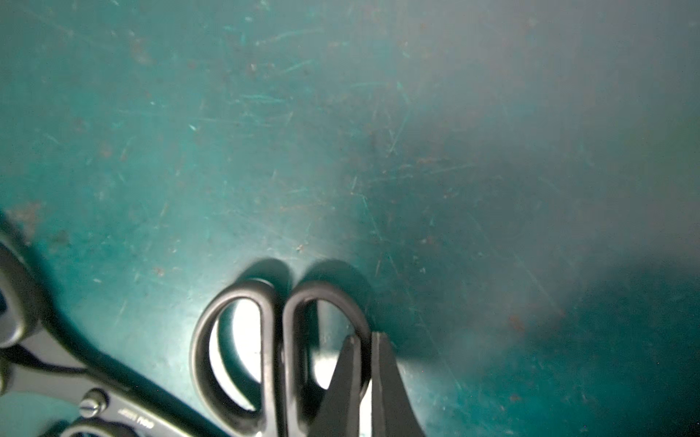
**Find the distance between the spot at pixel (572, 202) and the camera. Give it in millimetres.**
92 mm.

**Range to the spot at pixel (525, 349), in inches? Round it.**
4 in.

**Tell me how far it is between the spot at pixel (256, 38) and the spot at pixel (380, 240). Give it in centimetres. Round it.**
9 cm.

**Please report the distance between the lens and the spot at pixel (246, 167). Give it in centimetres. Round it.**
10 cm.

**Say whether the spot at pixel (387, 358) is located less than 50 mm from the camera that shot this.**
No.

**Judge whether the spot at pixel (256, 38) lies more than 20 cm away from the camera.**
No.

